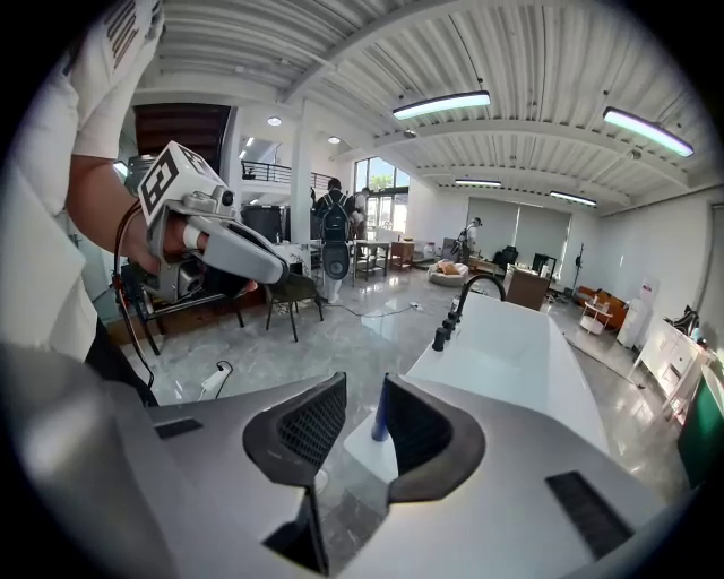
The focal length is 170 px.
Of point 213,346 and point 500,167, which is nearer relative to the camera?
point 213,346

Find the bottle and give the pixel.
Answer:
(381, 417)

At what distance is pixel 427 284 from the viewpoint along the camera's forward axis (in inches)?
138.47

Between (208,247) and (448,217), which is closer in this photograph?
(208,247)

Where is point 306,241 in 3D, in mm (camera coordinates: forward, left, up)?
(2424, 851, 732)

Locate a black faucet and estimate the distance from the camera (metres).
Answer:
(464, 295), 0.777 metres

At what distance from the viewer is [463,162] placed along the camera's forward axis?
3.208 m

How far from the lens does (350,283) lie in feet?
10.628

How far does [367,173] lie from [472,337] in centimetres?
564.3

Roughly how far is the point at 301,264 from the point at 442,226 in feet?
16.164

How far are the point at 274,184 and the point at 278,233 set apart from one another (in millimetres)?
6756

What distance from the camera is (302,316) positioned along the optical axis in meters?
1.988

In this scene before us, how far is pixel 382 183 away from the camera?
191.53 inches

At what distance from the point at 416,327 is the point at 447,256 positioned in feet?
14.277

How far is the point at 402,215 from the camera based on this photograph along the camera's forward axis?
5.034 metres

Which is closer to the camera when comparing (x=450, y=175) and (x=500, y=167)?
(x=500, y=167)

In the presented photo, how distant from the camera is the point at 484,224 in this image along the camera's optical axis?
4.769 meters

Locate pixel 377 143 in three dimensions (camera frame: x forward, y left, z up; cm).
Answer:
(279.8, -28.4, 296.2)

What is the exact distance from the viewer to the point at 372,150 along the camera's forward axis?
2.912 meters
